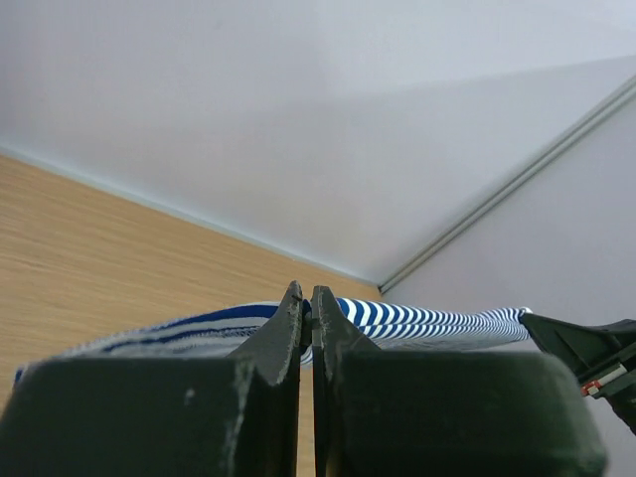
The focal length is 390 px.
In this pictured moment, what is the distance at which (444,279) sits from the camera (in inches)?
43.53

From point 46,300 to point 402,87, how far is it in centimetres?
70.3

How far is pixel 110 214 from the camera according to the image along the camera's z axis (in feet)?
2.368

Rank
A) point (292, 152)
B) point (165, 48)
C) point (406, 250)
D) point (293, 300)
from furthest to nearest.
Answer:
point (406, 250)
point (292, 152)
point (165, 48)
point (293, 300)

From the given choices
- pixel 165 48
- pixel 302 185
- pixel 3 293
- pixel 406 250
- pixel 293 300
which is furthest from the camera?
pixel 406 250

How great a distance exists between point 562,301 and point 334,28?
0.739 m

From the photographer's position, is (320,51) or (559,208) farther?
(559,208)

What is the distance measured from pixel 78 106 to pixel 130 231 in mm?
228

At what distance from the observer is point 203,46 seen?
24.60 inches

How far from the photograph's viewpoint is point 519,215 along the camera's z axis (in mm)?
990

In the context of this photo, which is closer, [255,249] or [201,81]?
[201,81]

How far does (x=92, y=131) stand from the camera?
68.9 cm

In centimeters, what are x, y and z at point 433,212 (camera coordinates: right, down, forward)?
(31.0, -7.7, 105.2)

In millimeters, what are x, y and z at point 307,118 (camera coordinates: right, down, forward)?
(-22, -238, 761)

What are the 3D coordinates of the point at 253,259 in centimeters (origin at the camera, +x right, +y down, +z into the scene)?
(-15.1, 4.4, 90.7)

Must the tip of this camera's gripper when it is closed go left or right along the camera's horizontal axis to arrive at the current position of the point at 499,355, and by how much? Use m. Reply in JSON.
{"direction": "right", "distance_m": 0.019}

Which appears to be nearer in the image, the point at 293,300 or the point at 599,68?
the point at 293,300

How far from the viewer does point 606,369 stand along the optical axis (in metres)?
0.396

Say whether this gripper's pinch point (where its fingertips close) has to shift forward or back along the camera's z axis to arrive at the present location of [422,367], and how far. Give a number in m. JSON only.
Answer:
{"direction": "back", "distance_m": 0.117}

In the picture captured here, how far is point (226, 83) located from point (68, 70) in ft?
0.801

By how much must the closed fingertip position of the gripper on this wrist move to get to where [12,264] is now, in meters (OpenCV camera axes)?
(-0.435, 0.016, 0.402)

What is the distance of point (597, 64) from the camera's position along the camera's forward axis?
31.87 inches

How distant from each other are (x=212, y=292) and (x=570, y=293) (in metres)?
0.766

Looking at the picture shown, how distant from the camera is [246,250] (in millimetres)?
912

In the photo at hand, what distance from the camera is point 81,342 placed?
0.547 meters

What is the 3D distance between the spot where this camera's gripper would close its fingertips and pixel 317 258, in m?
0.924

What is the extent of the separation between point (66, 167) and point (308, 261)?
0.583m
